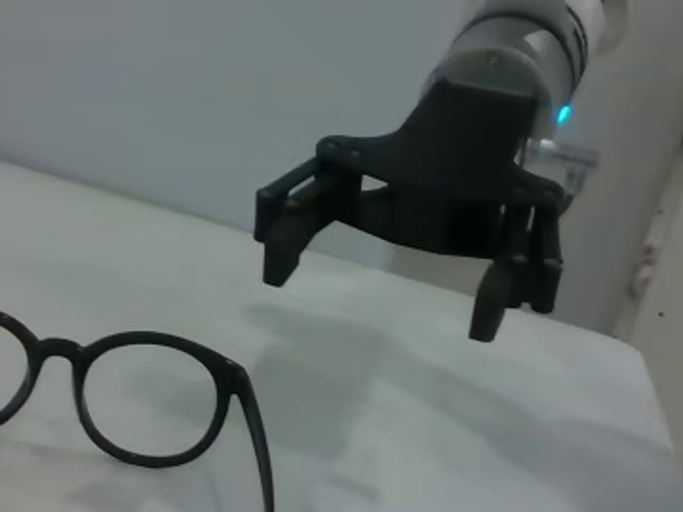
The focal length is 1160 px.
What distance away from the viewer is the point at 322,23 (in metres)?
0.853

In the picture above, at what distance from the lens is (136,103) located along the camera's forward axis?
34.87 inches

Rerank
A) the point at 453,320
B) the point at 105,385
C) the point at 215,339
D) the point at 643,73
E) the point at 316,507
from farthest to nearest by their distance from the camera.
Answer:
the point at 643,73
the point at 453,320
the point at 215,339
the point at 105,385
the point at 316,507

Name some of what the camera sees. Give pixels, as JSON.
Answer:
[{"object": "glasses", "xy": [61, 347]}]

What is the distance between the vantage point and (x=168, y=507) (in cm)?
42.9

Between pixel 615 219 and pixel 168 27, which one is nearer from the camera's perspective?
pixel 168 27

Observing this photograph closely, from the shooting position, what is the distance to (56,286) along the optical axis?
64.7 centimetres

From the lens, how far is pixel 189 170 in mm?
892

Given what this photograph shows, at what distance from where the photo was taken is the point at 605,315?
199.0 cm

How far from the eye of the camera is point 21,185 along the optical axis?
2.799 ft

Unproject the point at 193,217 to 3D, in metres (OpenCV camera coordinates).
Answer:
(-0.115, -0.030, 0.900)

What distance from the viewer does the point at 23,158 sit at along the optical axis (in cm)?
91.0

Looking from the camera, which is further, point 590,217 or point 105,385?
point 590,217

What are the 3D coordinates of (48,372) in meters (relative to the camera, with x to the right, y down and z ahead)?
(-0.135, 0.053, 0.524)

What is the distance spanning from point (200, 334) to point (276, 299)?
111mm

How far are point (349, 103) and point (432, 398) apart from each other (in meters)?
0.302

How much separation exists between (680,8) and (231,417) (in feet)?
4.743

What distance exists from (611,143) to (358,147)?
4.783 ft
